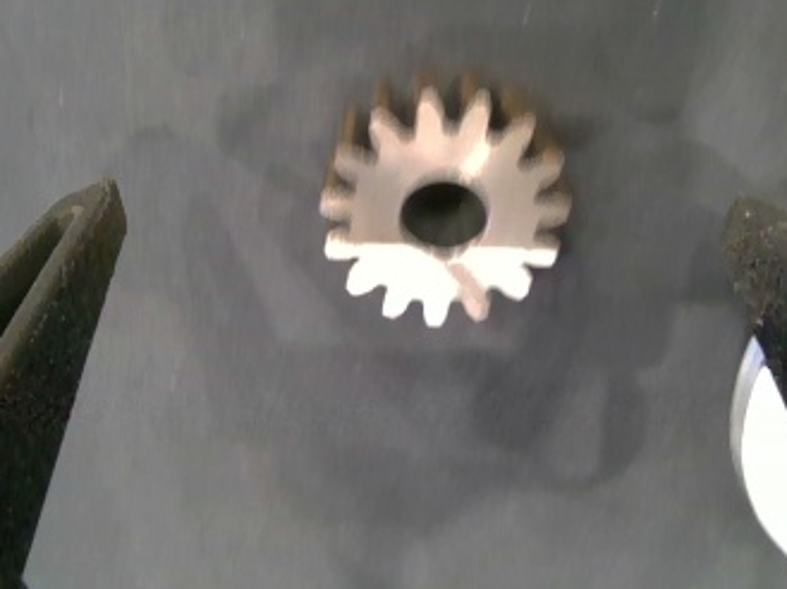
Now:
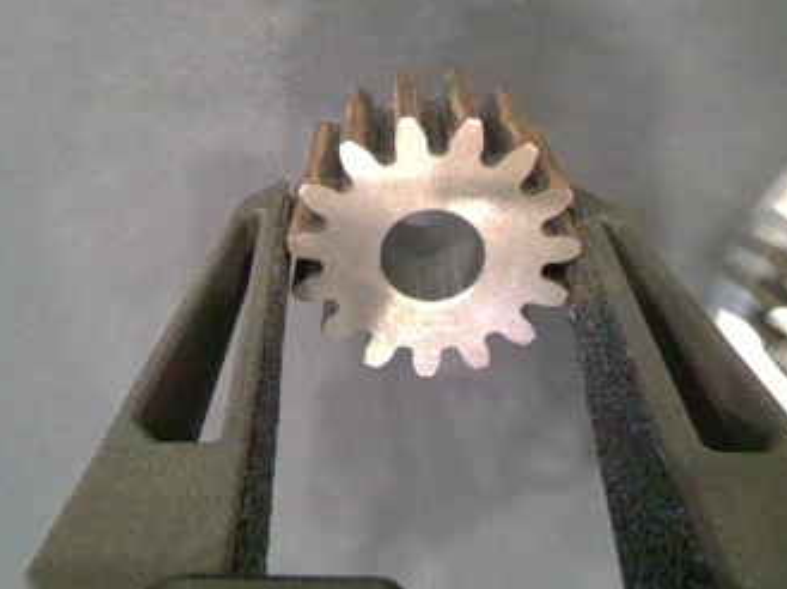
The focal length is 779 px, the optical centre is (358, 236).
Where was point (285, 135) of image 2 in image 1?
[259, 165]
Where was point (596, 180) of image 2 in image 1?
[611, 218]
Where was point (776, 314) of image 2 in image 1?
out of view
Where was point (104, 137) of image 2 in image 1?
[50, 165]
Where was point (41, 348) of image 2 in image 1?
out of view
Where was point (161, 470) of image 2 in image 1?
on the gripper
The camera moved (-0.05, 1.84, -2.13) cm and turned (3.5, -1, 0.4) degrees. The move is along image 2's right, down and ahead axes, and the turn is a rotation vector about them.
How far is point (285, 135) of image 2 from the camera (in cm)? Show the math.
In image 1: (259, 165)
Lens distortion: small
Without the rotation = (259, 165) rotated by (-3.5, 1, -0.4) degrees = (273, 214)
Parallax in y = 214 - 135 = 79 px
Pixels from centre = 214 - 236 = -22 px
Depth = (focal length * move down - pixels from centre * move ahead) / parallax = (779 * 1.84 - (-22) * (-2.13)) / 79 = (1433.36 - 46.86) / 79 = 1386.5 / 79 = 17.6 cm
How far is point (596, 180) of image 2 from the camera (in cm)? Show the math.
In image 1: (611, 218)
Lens distortion: small
Without the rotation = (611, 218) rotated by (-3.5, 1, -0.4) degrees = (626, 264)
Parallax in y = 264 - 180 = 84 px
Pixels from centre = 264 - 236 = 28 px
Depth = (focal length * move down - pixels from centre * move ahead) / parallax = (779 * 1.84 - 28 * (-2.13)) / 84 = (1433.36 - (-59.64)) / 84 = 1493 / 84 = 17.8 cm
